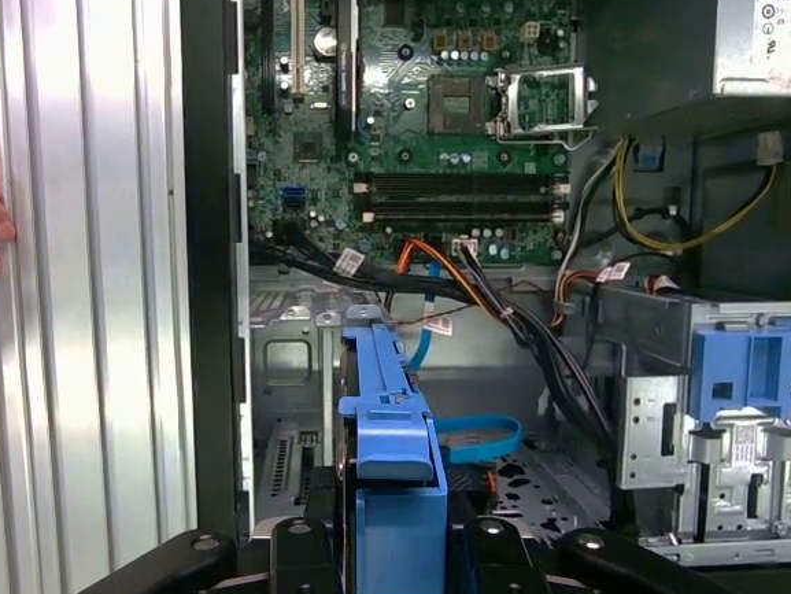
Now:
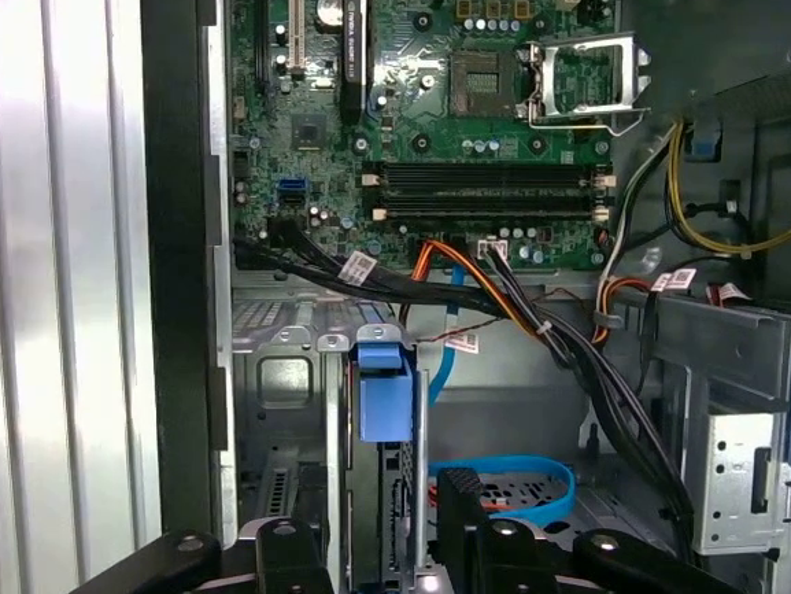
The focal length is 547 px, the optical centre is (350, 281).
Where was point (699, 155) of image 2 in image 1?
[645, 166]
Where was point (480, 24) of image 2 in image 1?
[454, 54]
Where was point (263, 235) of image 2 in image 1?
[269, 235]
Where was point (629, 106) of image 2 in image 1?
[581, 125]
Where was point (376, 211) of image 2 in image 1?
[365, 215]
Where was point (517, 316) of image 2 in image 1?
[484, 303]
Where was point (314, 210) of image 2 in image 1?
[313, 213]
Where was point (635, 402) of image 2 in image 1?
[581, 375]
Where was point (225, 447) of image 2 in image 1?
[244, 401]
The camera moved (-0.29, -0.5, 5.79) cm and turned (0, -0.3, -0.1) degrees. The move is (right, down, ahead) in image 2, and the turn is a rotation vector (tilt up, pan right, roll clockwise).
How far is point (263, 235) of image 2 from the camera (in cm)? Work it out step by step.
In image 1: (269, 235)
Lens distortion: small
Corrected for the turn = (269, 235) rotated by (0, 0.3, 0.1) degrees = (272, 235)
Parallax in x = 272 − 263 = 9 px, too small to triangulate
Estimated depth ≈ 33.3 cm
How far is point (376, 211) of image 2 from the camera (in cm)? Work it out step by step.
In image 1: (365, 215)
Lens distortion: small
Corrected for the turn = (365, 215) rotated by (0, 0.3, 0.1) degrees = (368, 215)
Parallax in x = 368 − 376 = -8 px, too small to triangulate
Estimated depth ≈ 32.6 cm
